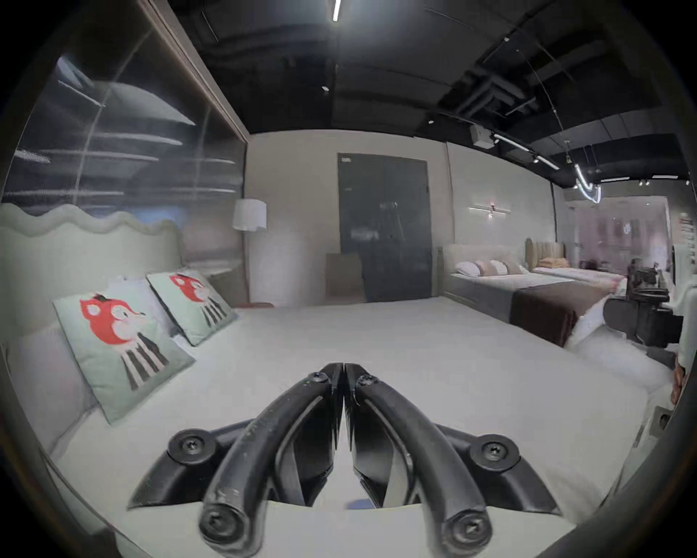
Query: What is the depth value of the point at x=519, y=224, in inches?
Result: 128.5 in
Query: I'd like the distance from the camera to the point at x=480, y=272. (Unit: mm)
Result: 2556 mm
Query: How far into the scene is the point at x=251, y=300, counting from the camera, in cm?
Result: 273.4 cm
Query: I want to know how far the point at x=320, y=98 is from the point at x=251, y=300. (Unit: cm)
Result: 340.3 cm
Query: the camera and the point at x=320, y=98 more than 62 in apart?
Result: yes
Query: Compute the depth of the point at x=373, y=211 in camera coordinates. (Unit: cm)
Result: 290.0 cm
